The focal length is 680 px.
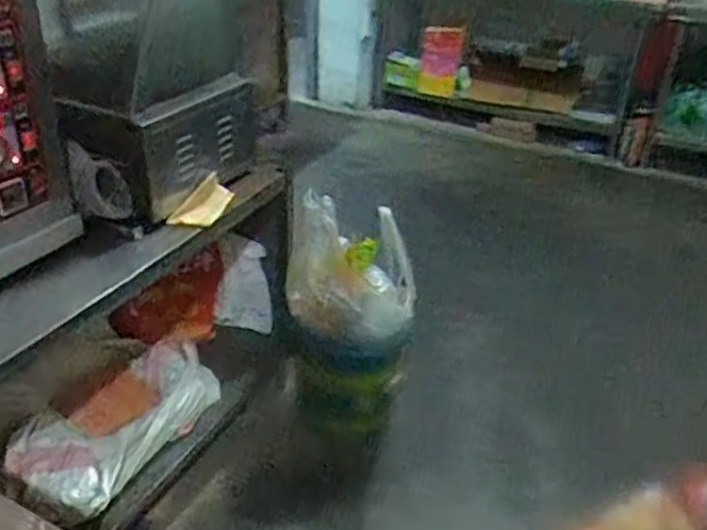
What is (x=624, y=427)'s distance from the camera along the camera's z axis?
5.602 feet

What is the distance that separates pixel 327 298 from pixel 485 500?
2.460ft

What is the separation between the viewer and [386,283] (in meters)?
1.694

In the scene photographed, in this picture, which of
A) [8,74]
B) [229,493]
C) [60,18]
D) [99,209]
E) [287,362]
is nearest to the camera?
[8,74]

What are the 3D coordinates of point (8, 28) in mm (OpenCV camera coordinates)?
(-500, -342, 987)

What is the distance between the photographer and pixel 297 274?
62.41 inches

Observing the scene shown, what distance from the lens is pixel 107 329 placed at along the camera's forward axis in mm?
1599

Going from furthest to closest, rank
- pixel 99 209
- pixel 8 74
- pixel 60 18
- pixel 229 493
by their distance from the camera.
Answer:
pixel 229 493, pixel 60 18, pixel 99 209, pixel 8 74

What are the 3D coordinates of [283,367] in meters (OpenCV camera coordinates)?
(-0.193, 0.280, 1.867)

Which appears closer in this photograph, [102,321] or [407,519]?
[102,321]

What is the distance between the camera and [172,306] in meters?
1.735

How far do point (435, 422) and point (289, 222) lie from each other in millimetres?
682

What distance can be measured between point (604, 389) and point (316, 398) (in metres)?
0.752

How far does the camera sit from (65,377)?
1531 mm

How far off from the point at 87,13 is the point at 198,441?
976mm

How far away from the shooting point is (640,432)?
1730 mm

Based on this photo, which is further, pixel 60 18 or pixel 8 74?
pixel 60 18

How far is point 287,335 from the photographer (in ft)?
6.101

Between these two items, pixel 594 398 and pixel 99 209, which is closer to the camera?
pixel 99 209

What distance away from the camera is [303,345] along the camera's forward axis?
1.873 m

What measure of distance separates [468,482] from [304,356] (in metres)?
0.559

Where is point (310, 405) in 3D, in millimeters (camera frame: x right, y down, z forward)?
(-118, 385, 1875)

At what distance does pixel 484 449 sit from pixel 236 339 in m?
0.725
